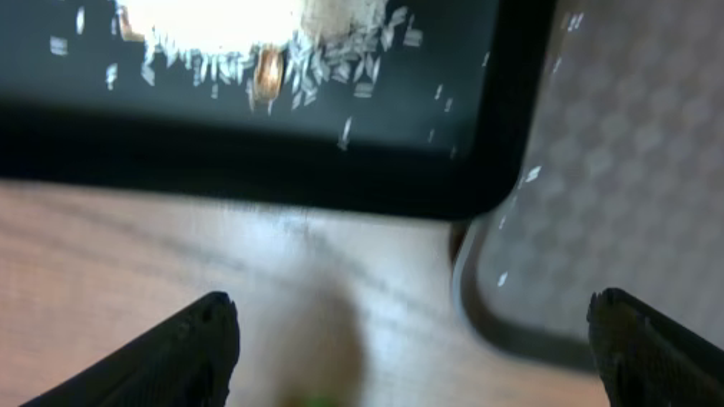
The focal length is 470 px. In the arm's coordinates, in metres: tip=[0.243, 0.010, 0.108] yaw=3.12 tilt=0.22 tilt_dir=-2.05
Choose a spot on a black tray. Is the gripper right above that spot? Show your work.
Black tray: at (42, 126)
Going straight down, the gripper lands at: (384, 159)
Gap right in the picture ≈ -0.141 m
Gap up in the picture ≈ 0.016 m
Picture right, in the arm's axes = (cos(yaw), sin(yaw)) = (cos(3.12), sin(3.12)) = (-1.000, 0.022)
Picture up, in the arm's axes = (-sin(yaw), cos(yaw)) = (-0.022, -1.000)
Move = gap right * picture right + gap up * picture up = -0.141 * (-1.000, 0.022) + 0.016 * (-0.022, -1.000) = (0.141, -0.019) m
Target = tip + move = (0.243, 0.010) + (0.141, -0.019) = (0.384, -0.009) m
Length of the move = sqrt(0.141^2 + (-0.019)^2) = 0.142 m
Lined up (within 0.02 m)? 0.142 >= 0.02, so no
